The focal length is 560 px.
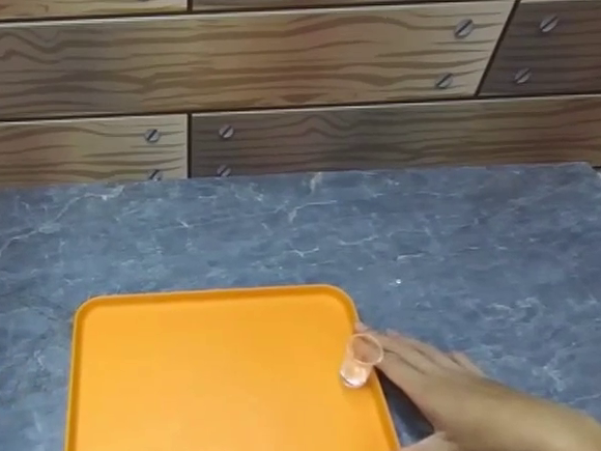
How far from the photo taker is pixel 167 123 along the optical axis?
689 mm

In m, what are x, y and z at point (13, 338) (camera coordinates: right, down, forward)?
(-0.304, 0.121, 0.551)

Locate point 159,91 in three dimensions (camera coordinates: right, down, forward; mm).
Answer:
(-165, -160, 652)

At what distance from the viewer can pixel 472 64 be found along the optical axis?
0.730m

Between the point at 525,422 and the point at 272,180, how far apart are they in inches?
16.36

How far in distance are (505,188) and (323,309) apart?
338 millimetres

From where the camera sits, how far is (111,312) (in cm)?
58.4

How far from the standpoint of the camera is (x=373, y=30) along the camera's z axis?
0.668m

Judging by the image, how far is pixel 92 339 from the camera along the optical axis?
0.558 metres

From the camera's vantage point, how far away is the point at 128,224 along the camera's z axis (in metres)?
0.682

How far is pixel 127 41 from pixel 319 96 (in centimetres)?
24.2

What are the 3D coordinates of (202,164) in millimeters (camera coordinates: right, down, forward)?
(-131, -83, 748)

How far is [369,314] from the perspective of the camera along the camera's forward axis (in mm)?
654

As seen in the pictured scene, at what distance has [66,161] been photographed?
69.6 cm

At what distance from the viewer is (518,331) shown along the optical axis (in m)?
0.669
